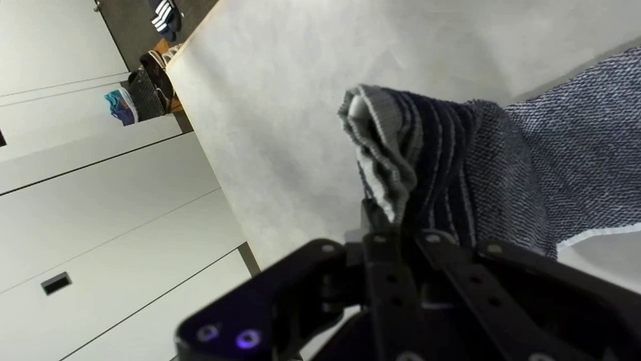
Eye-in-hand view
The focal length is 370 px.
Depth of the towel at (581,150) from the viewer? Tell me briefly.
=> The towel at (581,150) is at a depth of 0.32 m.
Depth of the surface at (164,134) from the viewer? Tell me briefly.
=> The surface at (164,134) is at a depth of 2.16 m.
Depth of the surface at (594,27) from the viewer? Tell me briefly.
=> The surface at (594,27) is at a depth of 0.31 m.
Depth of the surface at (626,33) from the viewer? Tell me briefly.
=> The surface at (626,33) is at a depth of 0.30 m.
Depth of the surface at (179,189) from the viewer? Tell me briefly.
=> The surface at (179,189) is at a depth of 2.10 m.
